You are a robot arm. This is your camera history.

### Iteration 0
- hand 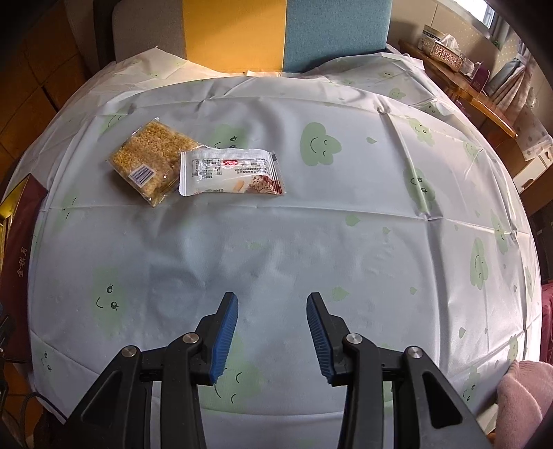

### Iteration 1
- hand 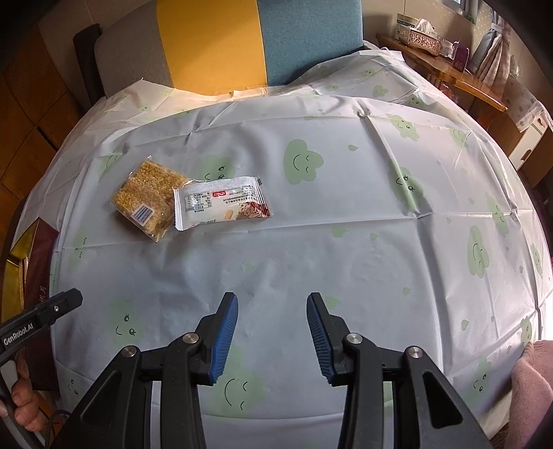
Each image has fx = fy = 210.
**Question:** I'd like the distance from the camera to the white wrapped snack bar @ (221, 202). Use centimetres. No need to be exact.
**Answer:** About 19 centimetres

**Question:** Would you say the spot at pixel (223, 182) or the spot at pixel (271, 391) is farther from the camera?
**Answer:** The spot at pixel (223, 182)

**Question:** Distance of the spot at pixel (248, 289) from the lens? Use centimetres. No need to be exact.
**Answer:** About 17 centimetres

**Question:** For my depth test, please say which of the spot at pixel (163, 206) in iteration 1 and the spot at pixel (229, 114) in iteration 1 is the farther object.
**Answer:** The spot at pixel (229, 114) in iteration 1

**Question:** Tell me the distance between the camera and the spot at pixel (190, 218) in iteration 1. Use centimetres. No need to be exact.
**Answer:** About 18 centimetres

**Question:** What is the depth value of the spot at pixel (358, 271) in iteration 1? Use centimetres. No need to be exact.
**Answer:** About 17 centimetres

